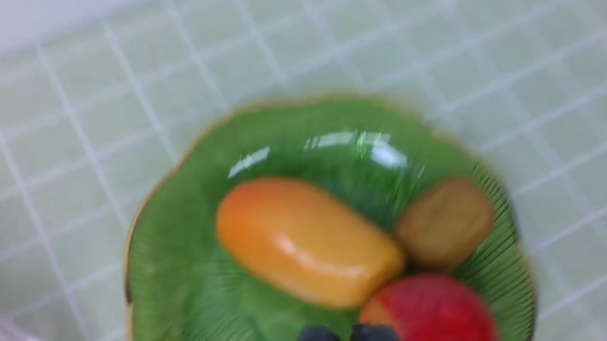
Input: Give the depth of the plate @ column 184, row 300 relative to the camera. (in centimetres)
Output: Roughly 46.2 cm.
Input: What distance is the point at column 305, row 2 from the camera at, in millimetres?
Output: The point at column 305, row 2 sits about 575 mm away.
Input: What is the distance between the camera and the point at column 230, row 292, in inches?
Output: 18.8 in.
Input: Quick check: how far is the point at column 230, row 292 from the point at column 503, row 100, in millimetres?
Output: Best guess: 235 mm.
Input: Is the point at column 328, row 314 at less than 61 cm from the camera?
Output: Yes
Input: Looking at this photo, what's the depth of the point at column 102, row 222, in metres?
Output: I'd say 0.498 m.
